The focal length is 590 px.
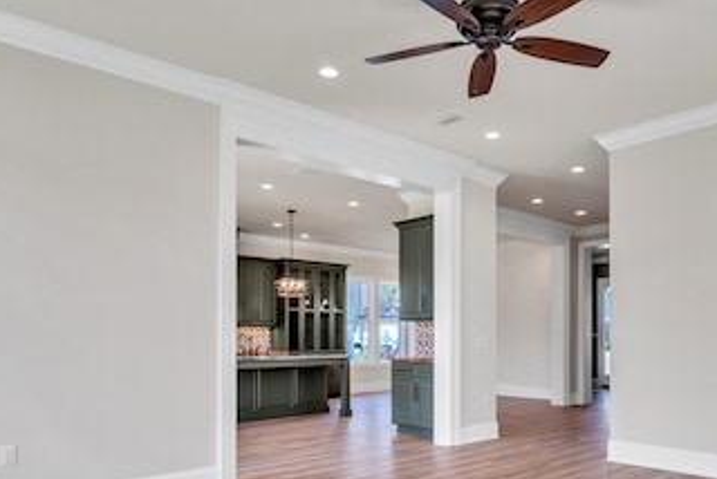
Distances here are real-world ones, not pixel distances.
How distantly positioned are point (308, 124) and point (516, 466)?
344 centimetres

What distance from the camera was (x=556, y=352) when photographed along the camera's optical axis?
917cm

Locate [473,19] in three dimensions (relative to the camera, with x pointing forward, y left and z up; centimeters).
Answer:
(306, -60, 106)

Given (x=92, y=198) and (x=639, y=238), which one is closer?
(x=92, y=198)

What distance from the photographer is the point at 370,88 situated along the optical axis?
15.4ft

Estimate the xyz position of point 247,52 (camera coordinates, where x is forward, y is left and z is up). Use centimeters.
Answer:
(427, 67, 117)

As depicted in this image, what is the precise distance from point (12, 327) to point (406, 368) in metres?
4.16

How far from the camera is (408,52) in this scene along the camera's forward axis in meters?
3.27

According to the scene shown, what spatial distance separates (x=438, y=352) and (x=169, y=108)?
10.9 ft

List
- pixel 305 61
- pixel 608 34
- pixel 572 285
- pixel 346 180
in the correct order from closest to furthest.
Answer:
pixel 608 34
pixel 305 61
pixel 346 180
pixel 572 285

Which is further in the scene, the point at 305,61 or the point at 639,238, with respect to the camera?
the point at 639,238

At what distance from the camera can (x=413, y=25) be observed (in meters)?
3.75

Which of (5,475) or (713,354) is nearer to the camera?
(5,475)

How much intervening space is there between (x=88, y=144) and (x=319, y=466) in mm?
3063

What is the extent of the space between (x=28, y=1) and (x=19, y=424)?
7.91ft

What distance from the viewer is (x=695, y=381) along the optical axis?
14.6 feet

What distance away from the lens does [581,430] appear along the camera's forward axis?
259 inches

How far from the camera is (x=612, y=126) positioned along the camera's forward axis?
16.9 ft

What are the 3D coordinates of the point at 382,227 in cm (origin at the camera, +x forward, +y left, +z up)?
(1018, -48, 15)

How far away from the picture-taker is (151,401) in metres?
4.23

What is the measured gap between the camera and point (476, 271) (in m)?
6.30

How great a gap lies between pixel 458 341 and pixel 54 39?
13.3 ft

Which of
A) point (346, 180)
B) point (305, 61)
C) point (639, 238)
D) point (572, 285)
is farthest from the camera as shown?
point (572, 285)
